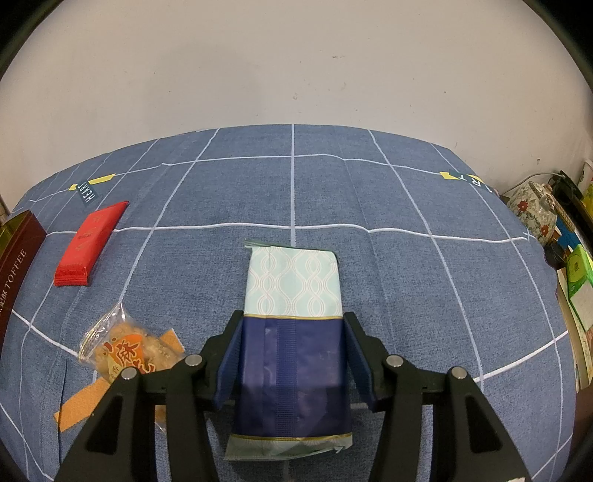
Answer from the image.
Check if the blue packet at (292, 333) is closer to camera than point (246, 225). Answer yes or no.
Yes
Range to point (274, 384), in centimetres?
8.8 cm
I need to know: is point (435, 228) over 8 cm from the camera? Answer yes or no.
Yes
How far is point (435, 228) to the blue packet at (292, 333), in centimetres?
16.4 cm
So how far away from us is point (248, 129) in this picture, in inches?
12.7 in
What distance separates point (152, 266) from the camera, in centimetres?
15.0 cm
